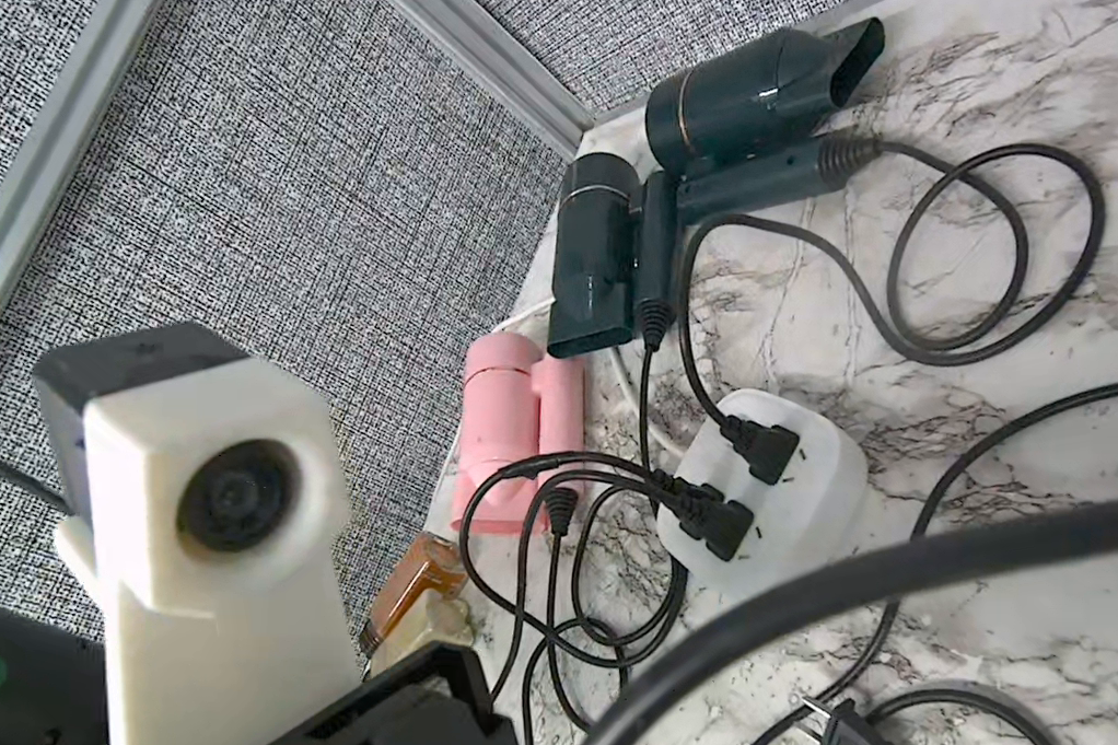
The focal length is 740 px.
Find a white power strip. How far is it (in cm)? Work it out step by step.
Location: (808, 510)
Endpoints: (715, 588), (818, 415)
Apparent size = sqrt((818 - 715)^2 + (588 - 415)^2) = 201 px
Actual size ≈ 9.7 cm
Depth = focal length * actual size / apparent size = 740 * 9.7 / 201 = 35.7 cm
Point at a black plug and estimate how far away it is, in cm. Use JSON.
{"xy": [757, 442], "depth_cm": 36.9}
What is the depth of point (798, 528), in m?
0.356
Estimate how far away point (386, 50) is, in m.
0.747
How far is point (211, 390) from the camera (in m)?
0.115
